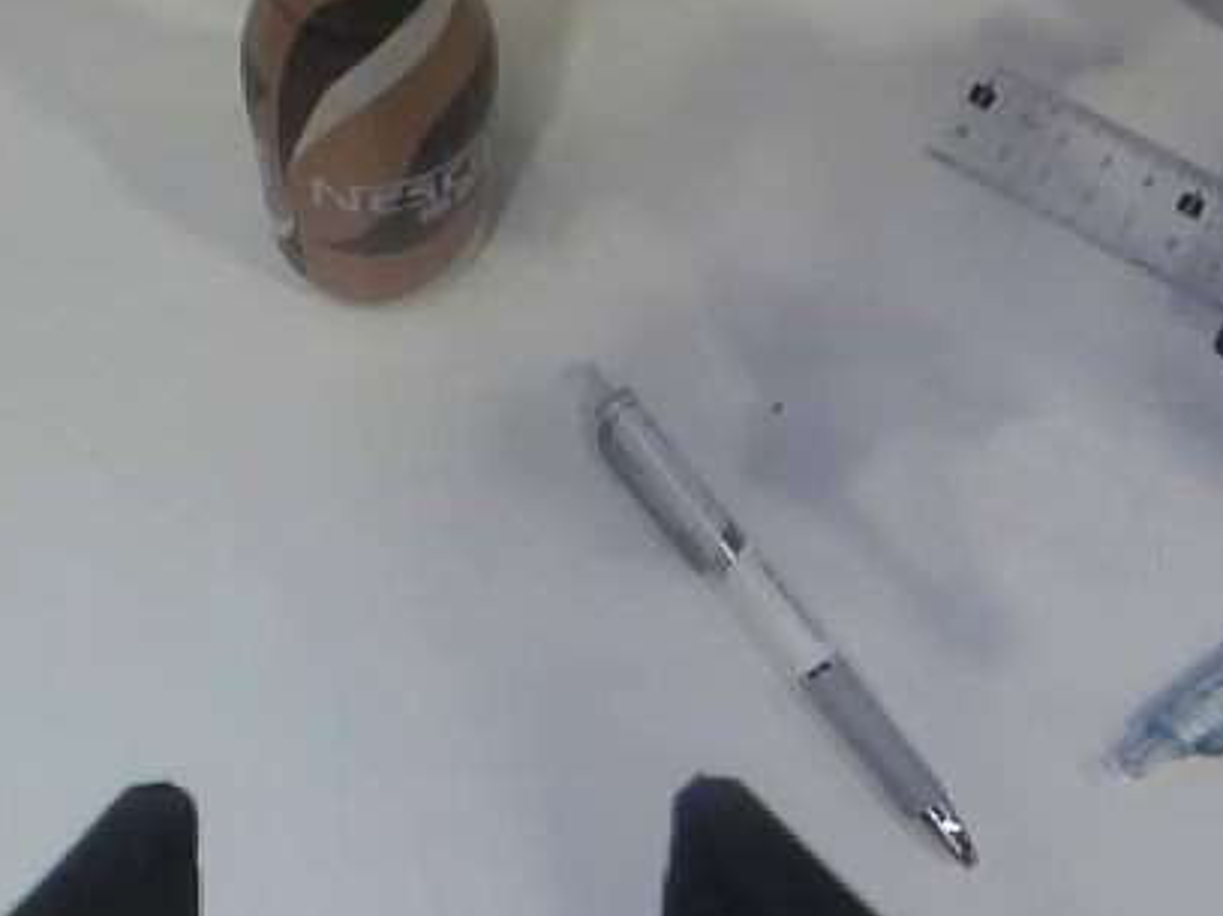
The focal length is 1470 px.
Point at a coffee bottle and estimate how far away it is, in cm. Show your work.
Position in the image: (365, 79)
Edges: (241, 64), (497, 64)
Apparent size = 497 - 241 = 256 px
Actual size ~ 5.4 cm
Depth = focal length * actual size / apparent size = 1470 * 5.4 / 256 = 31.0 cm
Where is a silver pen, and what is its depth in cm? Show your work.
Position in the image: (770, 614)
Edges: (577, 375), (972, 863)
Apparent size = sqrt((972 - 577)**2 + (863 - 375)**2) = 628 px
Actual size ~ 15.0 cm
Depth = focal length * actual size / apparent size = 1470 * 15.0 / 628 = 35.1 cm
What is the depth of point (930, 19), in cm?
41.3
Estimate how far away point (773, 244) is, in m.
0.393
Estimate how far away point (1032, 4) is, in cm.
41.4
